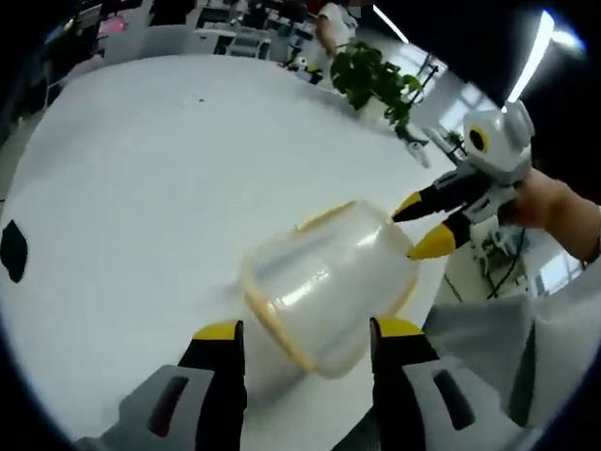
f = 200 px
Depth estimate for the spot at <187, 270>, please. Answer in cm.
17.3 centimetres
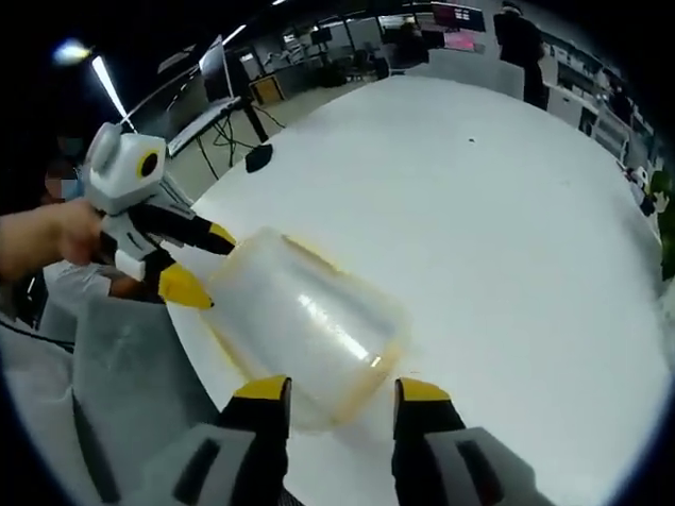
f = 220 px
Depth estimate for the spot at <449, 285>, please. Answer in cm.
21.0 centimetres
